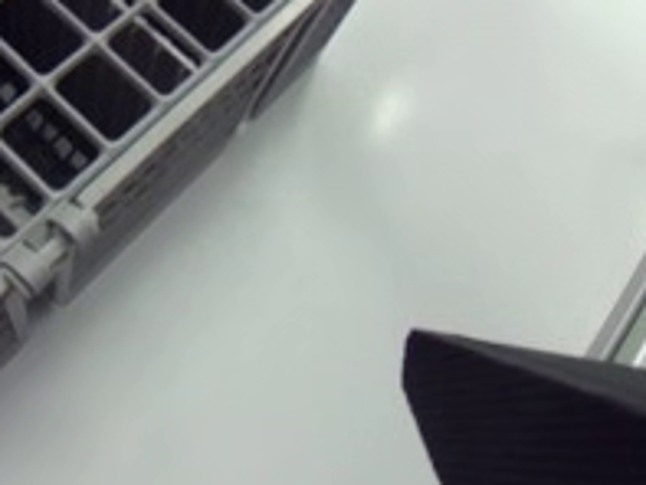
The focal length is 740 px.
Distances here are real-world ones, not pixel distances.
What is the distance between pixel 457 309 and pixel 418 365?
0.180 metres

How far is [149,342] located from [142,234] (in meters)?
0.038

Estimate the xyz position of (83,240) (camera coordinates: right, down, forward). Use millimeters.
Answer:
(-42, 0, 127)

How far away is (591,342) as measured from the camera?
305mm

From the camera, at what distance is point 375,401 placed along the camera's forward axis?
266 millimetres

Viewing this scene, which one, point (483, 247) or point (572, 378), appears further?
point (483, 247)

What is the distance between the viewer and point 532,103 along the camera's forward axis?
327 millimetres

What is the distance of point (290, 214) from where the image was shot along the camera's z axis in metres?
0.273

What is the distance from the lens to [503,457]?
0.286 ft

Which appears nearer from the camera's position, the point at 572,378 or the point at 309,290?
the point at 572,378

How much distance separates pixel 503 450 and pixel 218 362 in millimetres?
173

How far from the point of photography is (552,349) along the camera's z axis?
297 mm

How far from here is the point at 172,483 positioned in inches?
9.22

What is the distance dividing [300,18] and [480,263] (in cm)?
16.0

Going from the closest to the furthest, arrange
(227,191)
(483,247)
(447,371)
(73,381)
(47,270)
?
(447,371)
(47,270)
(73,381)
(227,191)
(483,247)

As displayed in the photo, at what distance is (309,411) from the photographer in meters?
0.256

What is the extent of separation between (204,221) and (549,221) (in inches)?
5.88

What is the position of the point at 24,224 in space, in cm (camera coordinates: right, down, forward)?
(-5.3, -0.3, 12.4)

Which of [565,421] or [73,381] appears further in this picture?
[73,381]

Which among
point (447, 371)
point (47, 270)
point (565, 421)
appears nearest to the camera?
point (565, 421)

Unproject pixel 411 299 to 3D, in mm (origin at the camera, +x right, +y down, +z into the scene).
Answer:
(34, 22, 281)

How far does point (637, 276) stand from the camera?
1.039 feet
